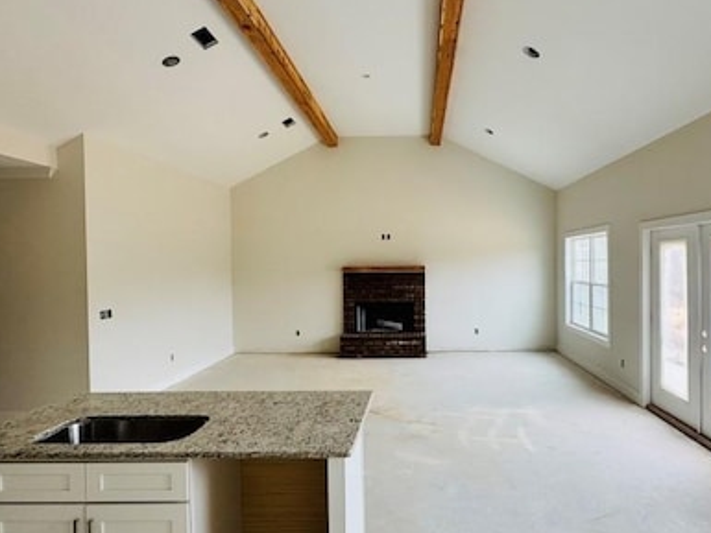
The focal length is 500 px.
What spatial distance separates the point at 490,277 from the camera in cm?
824

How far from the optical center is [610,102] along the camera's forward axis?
425 cm

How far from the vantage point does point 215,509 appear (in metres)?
2.25

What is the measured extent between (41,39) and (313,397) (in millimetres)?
3028

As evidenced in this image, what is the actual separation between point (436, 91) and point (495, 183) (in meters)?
2.80

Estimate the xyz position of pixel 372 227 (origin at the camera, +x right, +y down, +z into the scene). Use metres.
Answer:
(0.34, -0.64, 8.47)

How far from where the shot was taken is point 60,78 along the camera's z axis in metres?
4.14

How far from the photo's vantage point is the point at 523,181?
8.14m

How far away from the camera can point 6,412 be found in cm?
515

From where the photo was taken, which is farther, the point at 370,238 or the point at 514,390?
the point at 370,238

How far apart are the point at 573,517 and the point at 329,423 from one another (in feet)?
5.57

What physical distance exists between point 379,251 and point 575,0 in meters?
5.64

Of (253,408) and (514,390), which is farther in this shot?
(514,390)

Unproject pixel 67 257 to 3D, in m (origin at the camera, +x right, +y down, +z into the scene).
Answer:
(-2.62, -0.08, 5.02)

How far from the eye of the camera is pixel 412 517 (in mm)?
2948

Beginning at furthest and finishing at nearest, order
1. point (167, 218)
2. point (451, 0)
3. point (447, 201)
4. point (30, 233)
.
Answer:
point (447, 201), point (167, 218), point (30, 233), point (451, 0)

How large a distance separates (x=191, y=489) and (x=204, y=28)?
11.6 ft

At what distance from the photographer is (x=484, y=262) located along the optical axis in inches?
325

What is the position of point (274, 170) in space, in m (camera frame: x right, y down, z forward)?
(-1.28, -1.59, 8.63)

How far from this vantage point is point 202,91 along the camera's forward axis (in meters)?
5.17

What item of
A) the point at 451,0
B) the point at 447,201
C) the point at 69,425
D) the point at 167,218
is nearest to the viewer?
the point at 69,425

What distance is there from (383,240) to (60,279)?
472 centimetres

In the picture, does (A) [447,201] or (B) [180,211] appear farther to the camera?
(A) [447,201]
